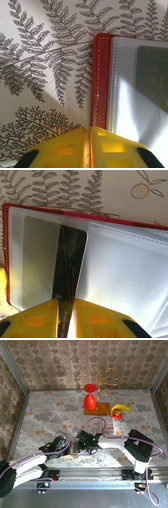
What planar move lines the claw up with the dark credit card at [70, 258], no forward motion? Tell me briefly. Just 0.3 centimeters right and 3.2 centimeters up.
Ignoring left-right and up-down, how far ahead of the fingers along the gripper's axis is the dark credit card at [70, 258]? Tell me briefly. Around 0.9 centimeters forward.
